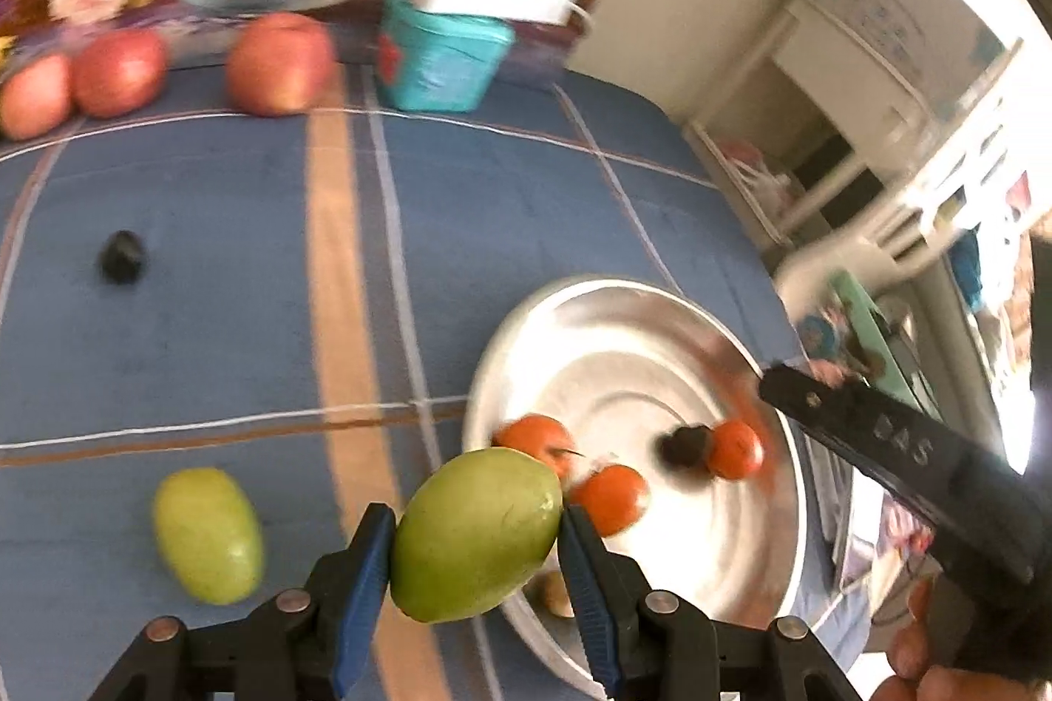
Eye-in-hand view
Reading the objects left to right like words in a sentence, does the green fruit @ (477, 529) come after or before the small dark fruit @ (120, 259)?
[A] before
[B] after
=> B
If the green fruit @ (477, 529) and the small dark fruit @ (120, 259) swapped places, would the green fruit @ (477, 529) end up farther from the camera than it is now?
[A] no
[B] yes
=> B
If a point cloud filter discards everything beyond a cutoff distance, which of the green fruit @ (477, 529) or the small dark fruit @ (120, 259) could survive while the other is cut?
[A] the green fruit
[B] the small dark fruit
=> A
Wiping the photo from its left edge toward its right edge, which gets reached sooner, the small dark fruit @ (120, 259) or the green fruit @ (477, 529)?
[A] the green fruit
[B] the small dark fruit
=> B
